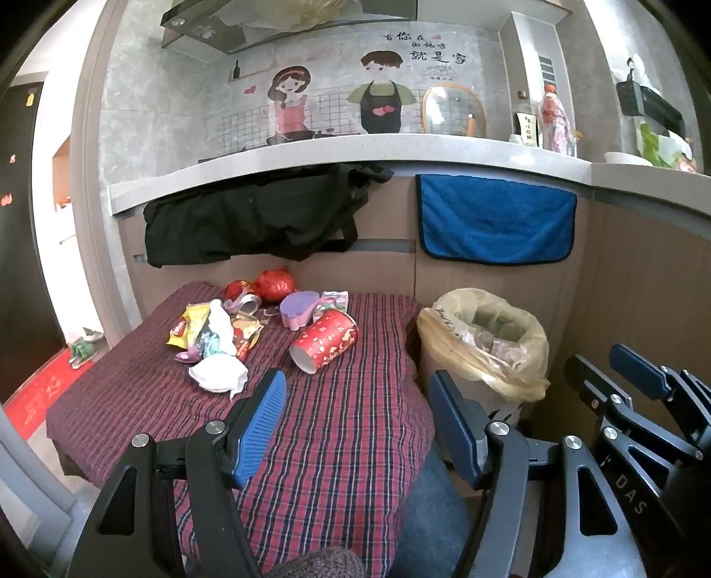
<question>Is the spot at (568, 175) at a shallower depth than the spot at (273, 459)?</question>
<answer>No.</answer>
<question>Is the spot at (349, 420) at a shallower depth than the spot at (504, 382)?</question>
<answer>Yes.</answer>
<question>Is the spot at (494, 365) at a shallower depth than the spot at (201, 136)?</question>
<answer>Yes.</answer>
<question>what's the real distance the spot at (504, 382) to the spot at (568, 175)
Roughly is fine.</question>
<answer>About 0.43 m.</answer>
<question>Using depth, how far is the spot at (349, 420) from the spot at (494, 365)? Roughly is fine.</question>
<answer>About 0.22 m.</answer>
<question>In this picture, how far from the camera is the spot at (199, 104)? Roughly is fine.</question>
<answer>About 0.88 m.</answer>
